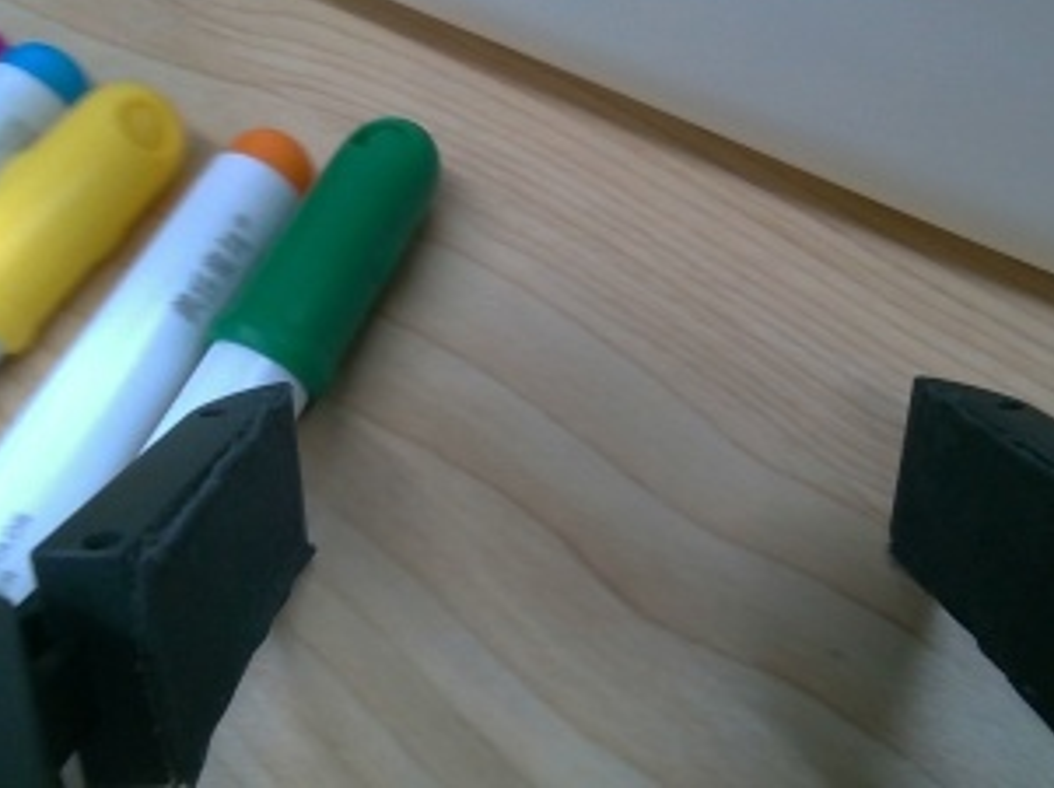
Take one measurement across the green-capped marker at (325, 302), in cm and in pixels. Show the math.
Actual size ≈ 1.8 cm
Edge pixels: (257, 262), (363, 325)
Apparent size = √((363 − 257)² + (325 − 262)²) = 123 px
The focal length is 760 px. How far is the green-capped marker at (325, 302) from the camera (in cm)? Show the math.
Depth = focal length × actual size / apparent size = 760 × 1.8 / 123 = 11.1 cm
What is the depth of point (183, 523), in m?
0.06
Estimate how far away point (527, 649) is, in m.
0.10
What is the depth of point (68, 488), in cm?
9.4
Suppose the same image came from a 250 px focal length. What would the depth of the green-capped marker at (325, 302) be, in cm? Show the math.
Depth = focal length × actual size / apparent size = 250 × 1.8 / 123 = 3.7 cm
